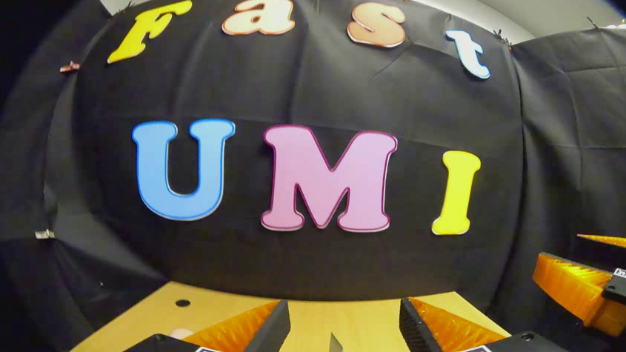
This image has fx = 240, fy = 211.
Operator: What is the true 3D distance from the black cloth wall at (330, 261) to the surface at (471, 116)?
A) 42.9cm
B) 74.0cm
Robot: B)
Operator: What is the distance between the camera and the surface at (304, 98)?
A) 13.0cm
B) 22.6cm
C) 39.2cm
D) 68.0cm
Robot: D)
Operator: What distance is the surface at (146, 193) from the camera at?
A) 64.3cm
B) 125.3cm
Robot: A)
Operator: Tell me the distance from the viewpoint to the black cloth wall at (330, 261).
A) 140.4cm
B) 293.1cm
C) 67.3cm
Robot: C)
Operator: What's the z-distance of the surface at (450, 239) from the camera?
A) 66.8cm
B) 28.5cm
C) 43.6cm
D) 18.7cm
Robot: A)
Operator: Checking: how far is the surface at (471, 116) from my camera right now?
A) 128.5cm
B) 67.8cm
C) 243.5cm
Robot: B)
